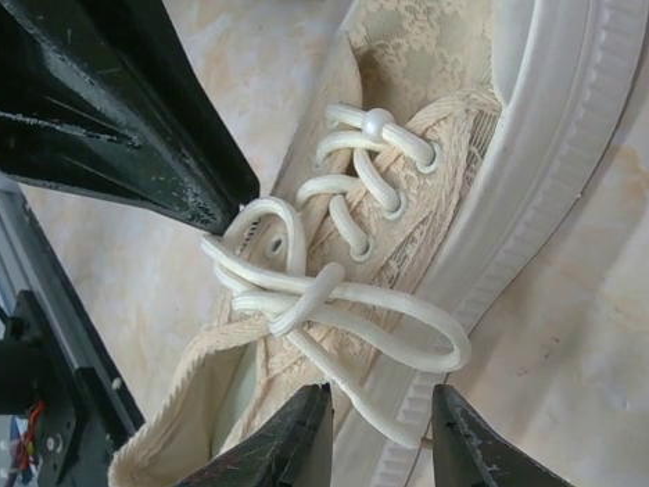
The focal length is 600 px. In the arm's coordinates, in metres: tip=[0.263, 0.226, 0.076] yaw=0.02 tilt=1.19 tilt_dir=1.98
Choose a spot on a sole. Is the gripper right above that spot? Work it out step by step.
Sole: at (591, 9)
Going straight down, the gripper lands at: (517, 401)
Gap right in the image: about 0.048 m
Gap up in the image: about 0.098 m
Image right, in the arm's axes = (cos(yaw), sin(yaw)) = (cos(0.02), sin(0.02)) = (1.000, 0.020)
Image up, in the arm's axes = (-sin(yaw), cos(yaw)) = (-0.020, 1.000)
Move = gap right * image right + gap up * image up = 0.048 * (1.000, 0.020) + 0.098 * (-0.020, 1.000) = (0.046, 0.099) m
Goal = tip + move = (0.263, 0.226) + (0.046, 0.099) = (0.309, 0.325) m
Length of the move = sqrt(0.046^2 + 0.099^2) = 0.109 m
Lined up (within 0.02 m)? 0.109 >= 0.02, so no
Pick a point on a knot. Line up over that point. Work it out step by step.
Knot: at (330, 276)
Going straight down, the gripper lands at: (517, 401)
Gap right in the image: about -0.014 m
Gap up in the image: about 0.032 m
Image right, in the arm's axes = (cos(yaw), sin(yaw)) = (cos(0.02), sin(0.02)) = (1.000, 0.020)
Image up, in the arm's axes = (-sin(yaw), cos(yaw)) = (-0.020, 1.000)
Move = gap right * image right + gap up * image up = -0.014 * (1.000, 0.020) + 0.032 * (-0.020, 1.000) = (-0.015, 0.032) m
Goal = tip + move = (0.263, 0.226) + (-0.015, 0.032) = (0.248, 0.258) m
Length of the move = sqrt((-0.015)^2 + 0.032^2) = 0.035 m
Lined up to begin with (within 0.02 m)? 0.035 >= 0.02, so no
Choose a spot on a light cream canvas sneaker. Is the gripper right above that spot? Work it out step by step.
Light cream canvas sneaker: at (452, 136)
Going straight down, the gripper lands at: (517, 401)
Gap right in the image: about 0.014 m, after correcting for the viewing angle (in raw pixels, the point is left of the landing spot)
Gap up in the image: about 0.069 m
Image right, in the arm's axes = (cos(yaw), sin(yaw)) = (cos(0.02), sin(0.02)) = (1.000, 0.020)
Image up, in the arm's axes = (-sin(yaw), cos(yaw)) = (-0.020, 1.000)
Move = gap right * image right + gap up * image up = 0.014 * (1.000, 0.020) + 0.069 * (-0.020, 1.000) = (0.013, 0.069) m
Goal = tip + move = (0.263, 0.226) + (0.013, 0.069) = (0.276, 0.295) m
Length of the move = sqrt(0.013^2 + 0.069^2) = 0.070 m
Lined up (within 0.02 m)? 0.070 >= 0.02, so no
